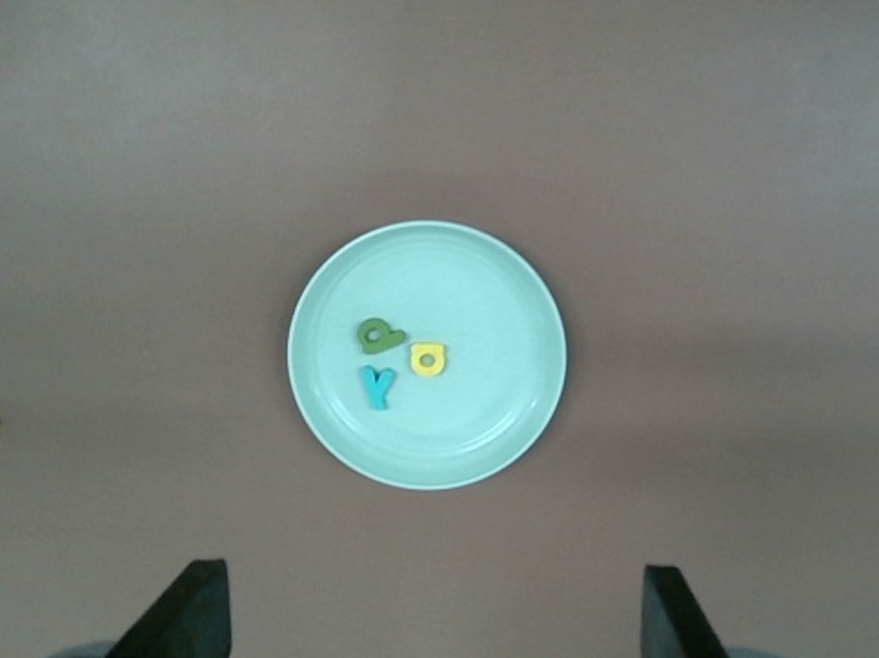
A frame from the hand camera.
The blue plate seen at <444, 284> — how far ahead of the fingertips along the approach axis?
35.9 cm more.
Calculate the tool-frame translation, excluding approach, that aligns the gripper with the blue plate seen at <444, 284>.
You'd move 1.8 cm left and 4.8 cm up.
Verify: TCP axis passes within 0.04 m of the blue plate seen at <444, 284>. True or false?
False
